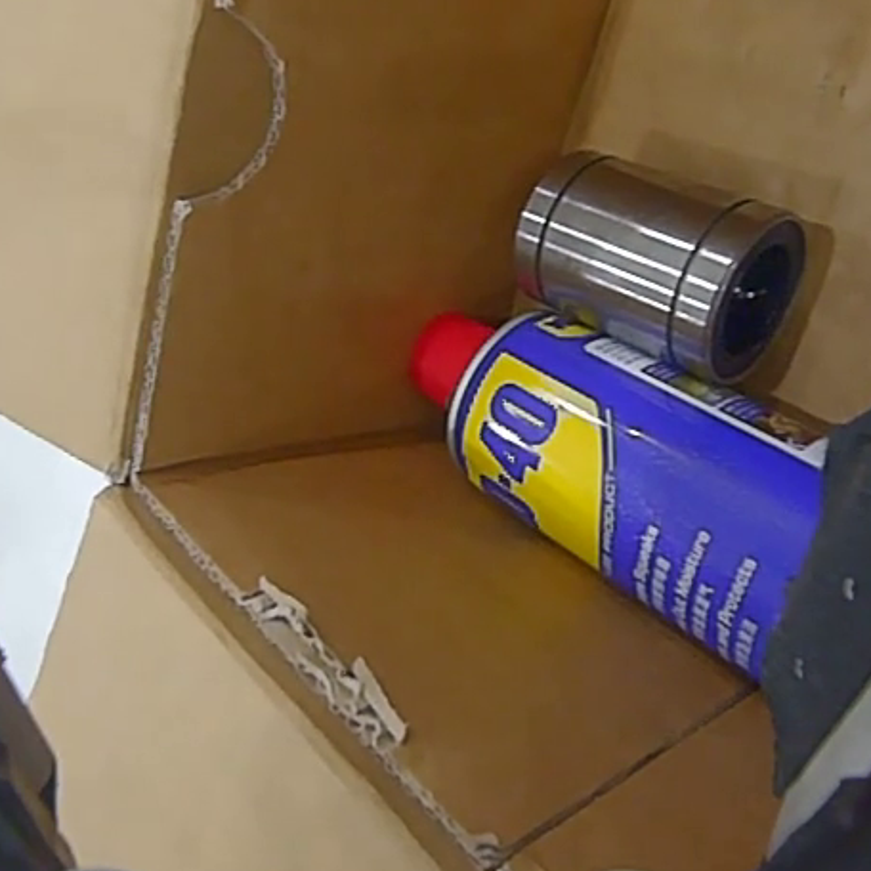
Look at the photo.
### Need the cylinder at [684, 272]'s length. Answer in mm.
Approximately 83 millimeters

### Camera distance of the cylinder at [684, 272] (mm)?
Approximately 243 millimeters

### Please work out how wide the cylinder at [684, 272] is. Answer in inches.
Approximately 1.9 inches

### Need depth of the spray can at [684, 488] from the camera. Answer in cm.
Approximately 23.4 centimeters

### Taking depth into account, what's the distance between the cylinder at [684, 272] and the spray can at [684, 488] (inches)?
Approximately 2.3 inches

